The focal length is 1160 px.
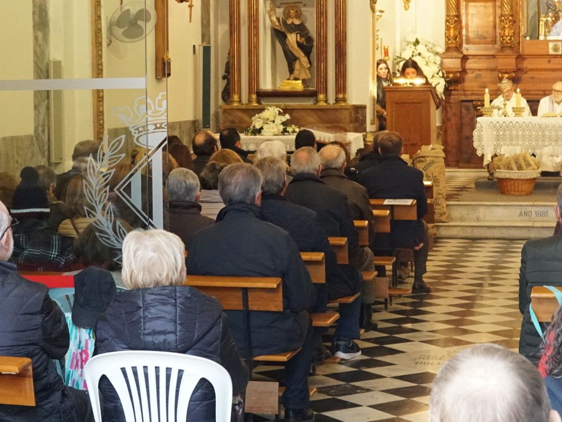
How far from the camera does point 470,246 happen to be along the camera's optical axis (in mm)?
12676

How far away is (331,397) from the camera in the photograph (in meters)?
6.37

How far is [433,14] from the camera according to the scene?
18680 millimetres

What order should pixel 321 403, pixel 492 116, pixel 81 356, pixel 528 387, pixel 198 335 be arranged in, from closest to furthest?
pixel 528 387 → pixel 198 335 → pixel 81 356 → pixel 321 403 → pixel 492 116

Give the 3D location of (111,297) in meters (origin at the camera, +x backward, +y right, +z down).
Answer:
(-4.75, -0.69, 0.35)

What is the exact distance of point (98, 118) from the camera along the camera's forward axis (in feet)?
18.1

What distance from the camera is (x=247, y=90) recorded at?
14084 millimetres

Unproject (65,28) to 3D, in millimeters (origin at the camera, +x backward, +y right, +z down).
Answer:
(-5648, -1044, -885)

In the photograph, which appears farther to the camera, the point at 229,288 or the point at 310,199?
the point at 310,199

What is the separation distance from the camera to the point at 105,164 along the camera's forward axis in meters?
5.57

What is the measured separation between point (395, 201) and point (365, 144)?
4.75 m

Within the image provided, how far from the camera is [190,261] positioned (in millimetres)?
5739

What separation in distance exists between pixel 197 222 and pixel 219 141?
5.41 metres

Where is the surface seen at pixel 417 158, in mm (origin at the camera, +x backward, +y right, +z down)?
(-12969, 1531, -582)

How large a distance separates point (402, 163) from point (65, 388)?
17.7 ft

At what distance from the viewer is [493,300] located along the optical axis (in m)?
9.27

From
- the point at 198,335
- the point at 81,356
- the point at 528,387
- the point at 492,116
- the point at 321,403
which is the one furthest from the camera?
the point at 492,116

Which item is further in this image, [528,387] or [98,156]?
[98,156]

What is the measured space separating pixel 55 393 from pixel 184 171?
8.17ft

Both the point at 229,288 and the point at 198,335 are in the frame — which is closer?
the point at 198,335

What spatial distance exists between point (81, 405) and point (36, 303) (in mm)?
467

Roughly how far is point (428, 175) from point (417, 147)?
270cm

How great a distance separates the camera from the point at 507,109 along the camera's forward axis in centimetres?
1622
